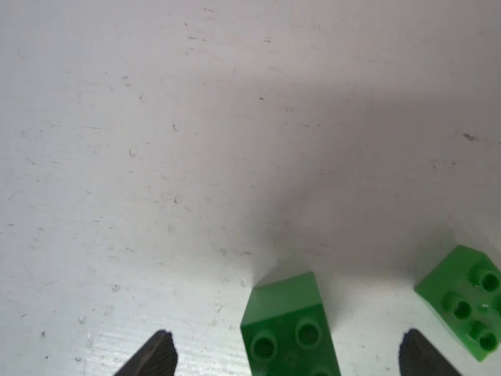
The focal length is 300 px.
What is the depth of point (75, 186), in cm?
14.5
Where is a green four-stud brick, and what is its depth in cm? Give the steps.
Pixel: (293, 354)
Edge pixels: (246, 354), (330, 332)
Size in pixels = √((330 − 246)² + (354 − 332)²) = 87 px
True size ≈ 3.2 cm
Distance from the camera = focal length × true size / size in pixels = 300 × 3.2 / 87 = 11.0 cm
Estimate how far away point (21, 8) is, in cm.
14.7
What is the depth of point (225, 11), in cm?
14.9
